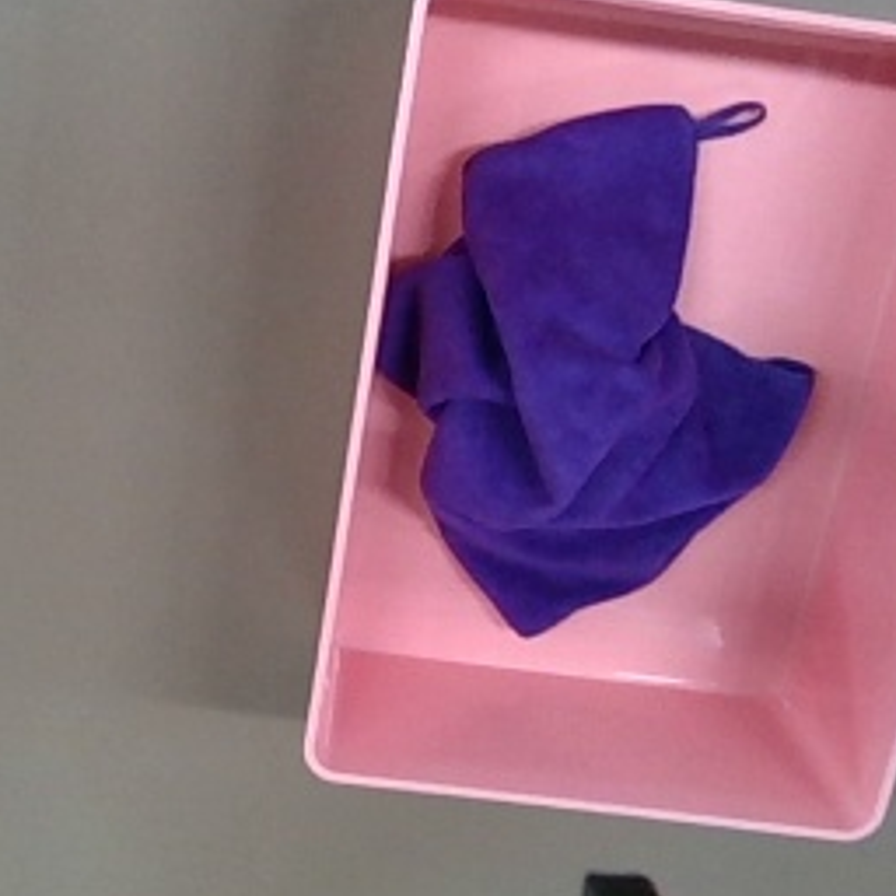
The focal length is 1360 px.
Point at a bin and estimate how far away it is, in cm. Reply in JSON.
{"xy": [628, 771], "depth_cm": 57.8}
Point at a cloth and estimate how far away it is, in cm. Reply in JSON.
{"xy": [572, 386], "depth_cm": 54.4}
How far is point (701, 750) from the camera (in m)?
0.600
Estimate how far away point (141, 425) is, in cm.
61.0
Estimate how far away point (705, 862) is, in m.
0.676
